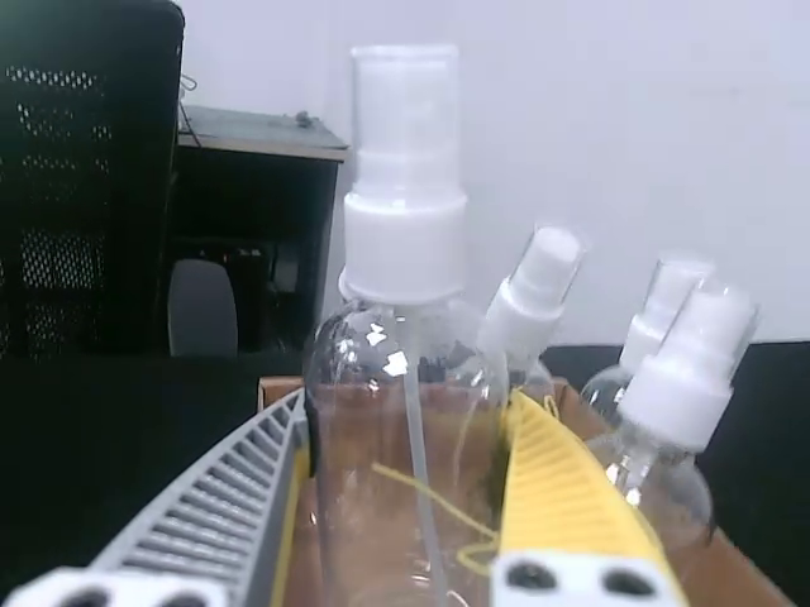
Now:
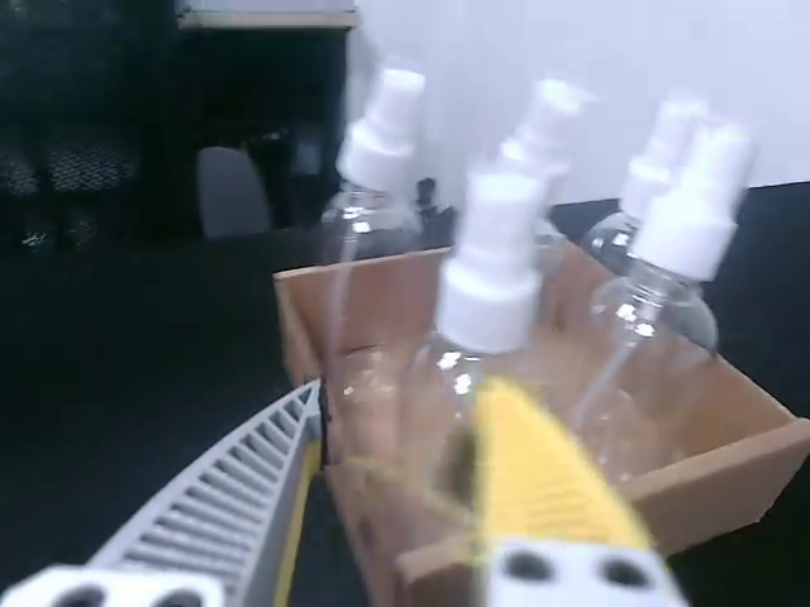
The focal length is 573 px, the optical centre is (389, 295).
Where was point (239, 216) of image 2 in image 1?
[210, 331]
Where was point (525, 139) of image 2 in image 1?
[524, 286]
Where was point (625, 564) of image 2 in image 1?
on the gripper
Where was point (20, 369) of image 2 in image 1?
out of view
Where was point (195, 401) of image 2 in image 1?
hidden
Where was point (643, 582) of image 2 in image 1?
on the gripper
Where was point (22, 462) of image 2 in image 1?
out of view
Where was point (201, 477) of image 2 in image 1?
on the gripper
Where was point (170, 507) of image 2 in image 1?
on the gripper
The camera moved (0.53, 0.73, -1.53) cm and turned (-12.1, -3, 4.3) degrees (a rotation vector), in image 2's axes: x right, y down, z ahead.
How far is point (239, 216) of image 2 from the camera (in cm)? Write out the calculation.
Same point in image 1: (210, 331)
Lens distortion: small
Corrected for the turn = (210, 331) rotated by (12.1, 3, -4.3) degrees = (240, 222)
Parallax in y = 222 - 216 = 6 px, too small to triangulate
Depth by eye ≈ 64.3 cm
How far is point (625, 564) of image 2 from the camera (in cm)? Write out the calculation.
Same point in image 1: it moves with the camera, so can't triangulate
Depth by eye ≈ 7.5 cm
